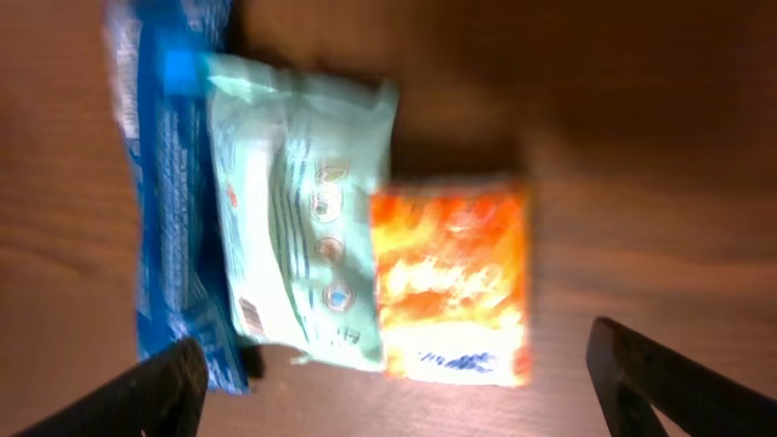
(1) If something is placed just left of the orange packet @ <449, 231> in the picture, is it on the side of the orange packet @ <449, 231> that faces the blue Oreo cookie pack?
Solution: yes
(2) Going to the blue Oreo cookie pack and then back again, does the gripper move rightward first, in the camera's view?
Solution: no
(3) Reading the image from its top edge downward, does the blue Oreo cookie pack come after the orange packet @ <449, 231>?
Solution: no
